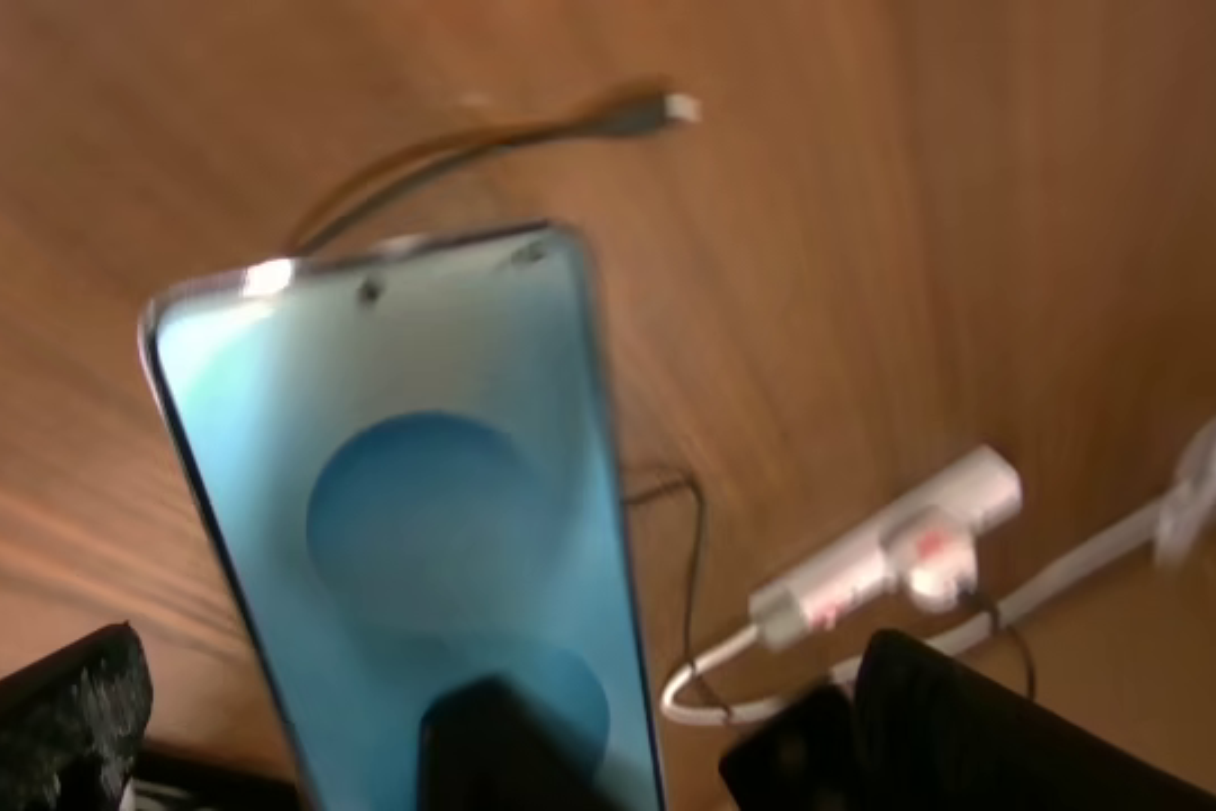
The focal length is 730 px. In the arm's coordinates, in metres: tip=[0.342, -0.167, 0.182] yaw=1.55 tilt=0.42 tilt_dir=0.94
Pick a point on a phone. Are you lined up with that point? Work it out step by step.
Phone: at (379, 384)
Spot straight below the gripper: (433, 478)
Gap right in the picture ≈ -0.005 m
Gap up in the picture ≈ 0.016 m
Picture right, in the arm's axes = (cos(yaw), sin(yaw)) = (cos(1.55), sin(1.55)) = (0.021, 1.000)
Picture up, in the arm's axes = (-sin(yaw), cos(yaw)) = (-1.000, 0.021)
Move = gap right * picture right + gap up * picture up = -0.005 * (0.021, 1.000) + 0.016 * (-1.000, 0.021) = (-0.016, -0.005) m
New position = tip + move = (0.342, -0.167) + (-0.016, -0.005) = (0.326, -0.172) m
Distance to move = sqrt((-0.016)^2 + (-0.005)^2) = 0.017 m
Lined up (within 0.02 m)? 0.017 < 0.02, so yes
